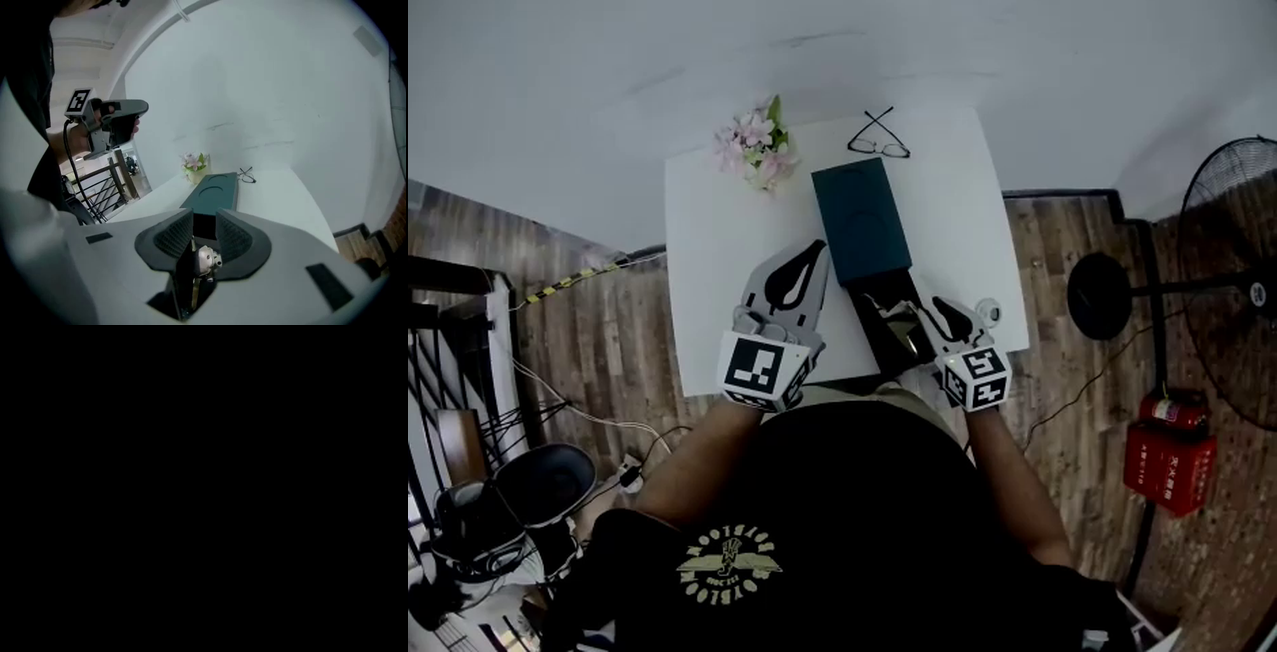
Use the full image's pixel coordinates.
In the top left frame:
Input: Okay, the surface at (x=233, y=168) versus the box @ (x=212, y=190): which one's closer to the camera? Use a full sentence.
Output: Comparing the surface at (x=233, y=168) with the box @ (x=212, y=190), the nearer to the camera is the box @ (x=212, y=190).
Input: distance the surface at (x=148, y=134) and the surface at (x=262, y=163)
Use a full sentence.
Output: A straight line from the surface at (x=148, y=134) to the surface at (x=262, y=163) would be 0.988 m long.
Input: Check: the surface at (x=209, y=124) nearer than 0.27 m to camera? (Y/N)
Output: N.
Input: Quick one: the surface at (x=198, y=141) nearer the lens than the surface at (x=212, y=213)? (Y/N)
Output: N.
